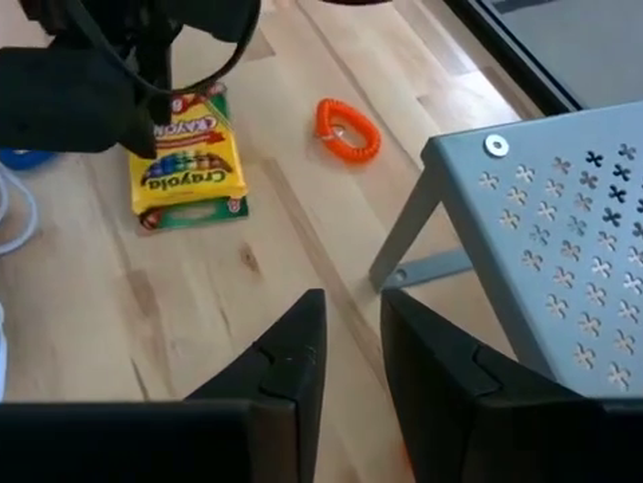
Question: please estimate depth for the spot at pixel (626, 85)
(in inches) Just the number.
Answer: 66.6

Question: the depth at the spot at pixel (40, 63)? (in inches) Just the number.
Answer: 7.1

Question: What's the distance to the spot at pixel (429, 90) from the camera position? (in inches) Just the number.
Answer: 14.3

